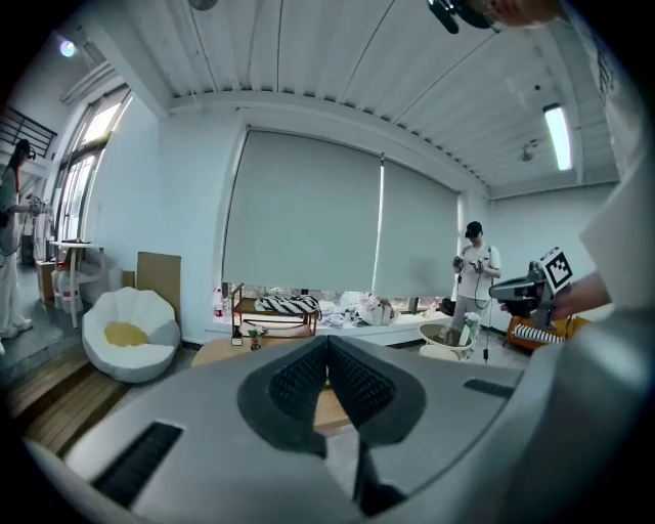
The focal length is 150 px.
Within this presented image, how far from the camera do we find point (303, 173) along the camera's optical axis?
5.138ft

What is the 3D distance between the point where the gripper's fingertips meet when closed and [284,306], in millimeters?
1098

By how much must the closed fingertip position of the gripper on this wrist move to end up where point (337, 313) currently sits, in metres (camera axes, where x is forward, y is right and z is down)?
(1.626, 0.116, 0.539)

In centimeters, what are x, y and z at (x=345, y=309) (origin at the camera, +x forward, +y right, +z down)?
(189.2, 23.7, 59.3)

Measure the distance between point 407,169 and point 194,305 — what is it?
3096mm

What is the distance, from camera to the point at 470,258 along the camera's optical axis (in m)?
1.370

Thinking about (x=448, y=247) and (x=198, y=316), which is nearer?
(x=198, y=316)

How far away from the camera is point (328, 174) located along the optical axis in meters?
1.629

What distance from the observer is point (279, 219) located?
1.551m

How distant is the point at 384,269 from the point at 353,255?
18.22 inches

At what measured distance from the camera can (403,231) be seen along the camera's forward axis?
6.294 feet

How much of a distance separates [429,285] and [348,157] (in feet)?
7.006

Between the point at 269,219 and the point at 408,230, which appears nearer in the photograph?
the point at 269,219

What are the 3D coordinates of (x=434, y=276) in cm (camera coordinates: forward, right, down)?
(212.2, 167.7, 22.3)

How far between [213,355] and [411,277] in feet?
7.573

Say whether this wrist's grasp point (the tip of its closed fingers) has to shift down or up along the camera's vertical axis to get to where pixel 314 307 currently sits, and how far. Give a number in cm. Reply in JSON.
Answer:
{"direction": "down", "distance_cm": 31.4}

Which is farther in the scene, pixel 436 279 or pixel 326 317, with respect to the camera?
pixel 436 279

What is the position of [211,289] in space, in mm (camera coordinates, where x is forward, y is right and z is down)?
(1266, -1094, 253)

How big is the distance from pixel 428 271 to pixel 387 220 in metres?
1.037

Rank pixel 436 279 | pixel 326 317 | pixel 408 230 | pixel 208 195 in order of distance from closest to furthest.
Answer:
pixel 208 195 < pixel 326 317 < pixel 408 230 < pixel 436 279

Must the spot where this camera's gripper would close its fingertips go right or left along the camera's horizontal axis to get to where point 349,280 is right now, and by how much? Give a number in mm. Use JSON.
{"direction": "right", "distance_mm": 260}

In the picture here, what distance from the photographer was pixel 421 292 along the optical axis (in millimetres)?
2074

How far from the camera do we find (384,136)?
1515mm

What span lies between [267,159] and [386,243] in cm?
171.1

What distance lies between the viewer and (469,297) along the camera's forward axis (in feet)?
4.457

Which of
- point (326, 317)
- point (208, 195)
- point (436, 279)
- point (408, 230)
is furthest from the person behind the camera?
point (436, 279)

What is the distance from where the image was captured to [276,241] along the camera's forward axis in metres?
1.560
